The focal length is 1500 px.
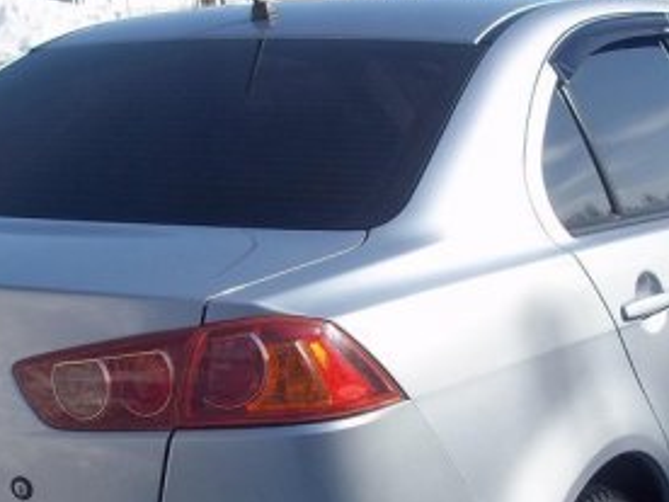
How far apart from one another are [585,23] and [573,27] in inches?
3.0

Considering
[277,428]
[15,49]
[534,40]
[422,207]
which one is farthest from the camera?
[15,49]

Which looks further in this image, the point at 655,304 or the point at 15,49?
the point at 15,49

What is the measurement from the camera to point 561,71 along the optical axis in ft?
10.7

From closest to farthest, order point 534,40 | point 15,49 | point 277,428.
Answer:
point 277,428 < point 534,40 < point 15,49

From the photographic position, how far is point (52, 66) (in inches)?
142

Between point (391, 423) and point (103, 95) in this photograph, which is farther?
point (103, 95)

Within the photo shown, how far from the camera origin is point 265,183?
9.40 ft

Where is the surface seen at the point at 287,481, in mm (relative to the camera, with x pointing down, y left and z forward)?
(351, 72, 2268)

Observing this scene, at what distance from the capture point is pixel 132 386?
2.33 metres

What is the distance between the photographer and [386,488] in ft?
7.68

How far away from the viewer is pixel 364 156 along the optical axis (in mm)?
2894

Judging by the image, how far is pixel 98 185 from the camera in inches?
116

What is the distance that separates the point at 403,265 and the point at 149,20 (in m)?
1.48

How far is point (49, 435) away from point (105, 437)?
0.10m

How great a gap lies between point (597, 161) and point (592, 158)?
0.02m

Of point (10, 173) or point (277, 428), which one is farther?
point (10, 173)

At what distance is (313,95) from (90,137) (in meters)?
0.48

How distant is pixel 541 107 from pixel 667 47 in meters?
0.80

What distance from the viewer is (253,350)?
232cm

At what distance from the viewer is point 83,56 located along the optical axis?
3.60 meters

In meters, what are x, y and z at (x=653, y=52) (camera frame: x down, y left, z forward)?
(-0.49, -0.78, 3.73)

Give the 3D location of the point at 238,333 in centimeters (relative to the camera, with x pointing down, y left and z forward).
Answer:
(13, 15, 232)
